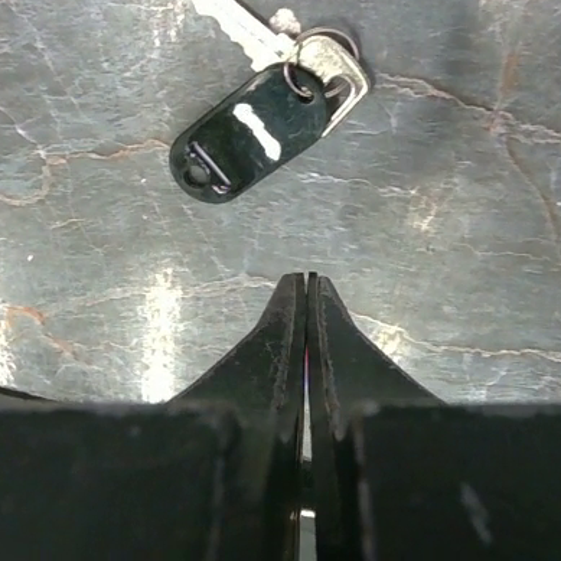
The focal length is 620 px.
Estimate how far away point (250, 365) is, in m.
0.09
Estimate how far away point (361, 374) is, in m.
0.09
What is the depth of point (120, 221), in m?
0.18
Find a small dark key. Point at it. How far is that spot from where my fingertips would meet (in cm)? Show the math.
Where the fingertips would meet: pixel (305, 290), depth ~ 14.9 cm
Small dark key: pixel (268, 121), depth ~ 15.5 cm
Forward = object depth - fingertip depth = 15.5 - 14.9 = 0.6 cm
Right of the fingertips ~ -0.9 cm
Down from the fingertips ~ -4.1 cm
Total distance = sqrt(forward**2 + right**2 + down**2) = sqrt(0.6**2 + (-0.9)**2 + (-4.1)**2) = 4.2 cm
